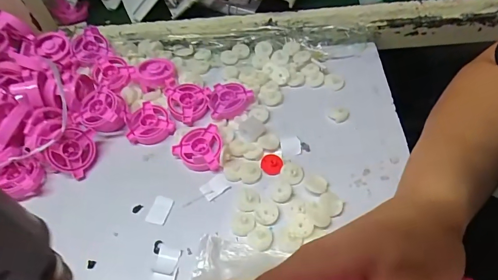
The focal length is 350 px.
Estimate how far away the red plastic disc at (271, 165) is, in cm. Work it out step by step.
Edges: (260, 164), (283, 164)
Physical size ≈ 2.5 cm
Size in pixels = 283 - 260 = 23 px
Depth = focal length × physical size / size in pixels = 350 × 2.5 / 23 = 38.0 cm
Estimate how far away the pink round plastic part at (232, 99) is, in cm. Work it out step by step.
Edges: (209, 100), (254, 100)
Physical size ≈ 5.4 cm
Size in pixels = 254 - 209 = 45 px
Depth = focal length × physical size / size in pixels = 350 × 5.4 / 45 = 42.0 cm
